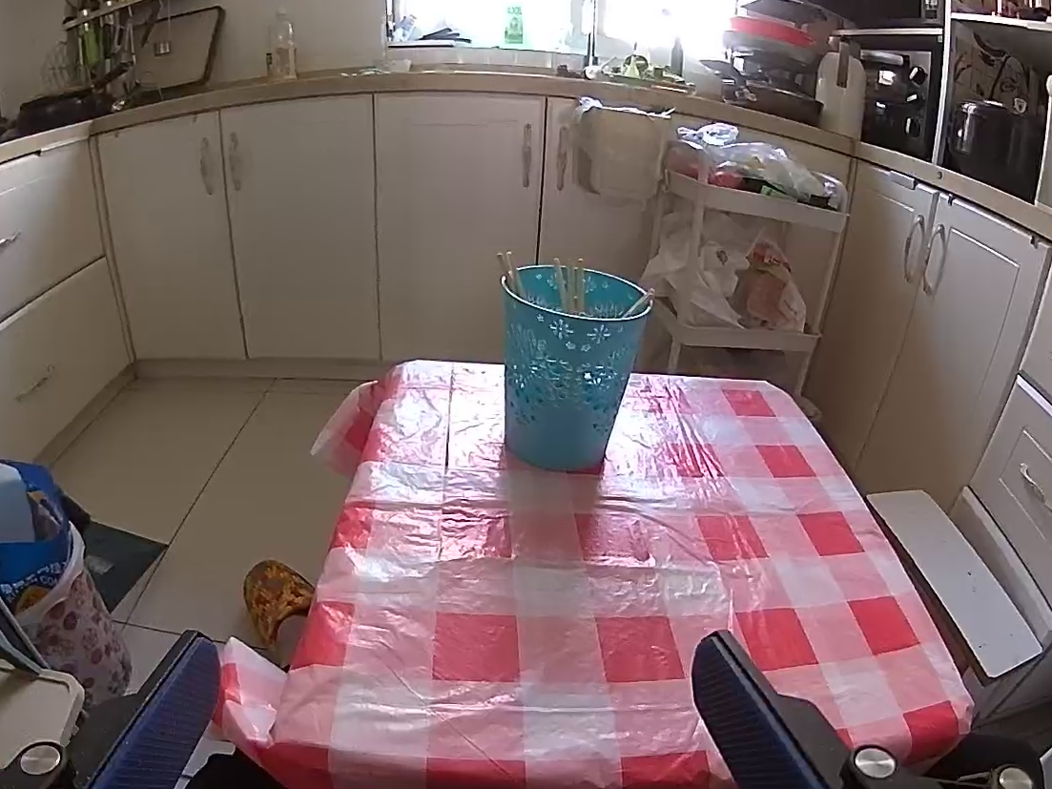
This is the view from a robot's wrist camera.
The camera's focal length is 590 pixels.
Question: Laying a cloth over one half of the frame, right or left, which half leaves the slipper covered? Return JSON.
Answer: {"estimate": "left"}

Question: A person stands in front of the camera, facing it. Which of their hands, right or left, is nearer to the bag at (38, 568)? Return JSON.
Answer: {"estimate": "right"}

